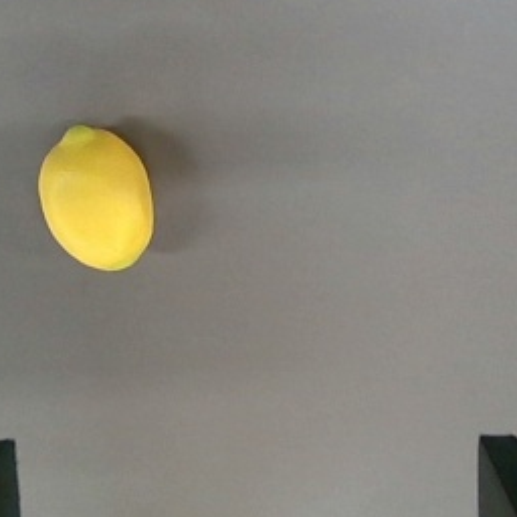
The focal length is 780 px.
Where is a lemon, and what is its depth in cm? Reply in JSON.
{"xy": [95, 188], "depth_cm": 45.0}
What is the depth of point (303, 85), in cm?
48.2
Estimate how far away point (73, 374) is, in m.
0.552
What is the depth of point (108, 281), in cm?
52.9
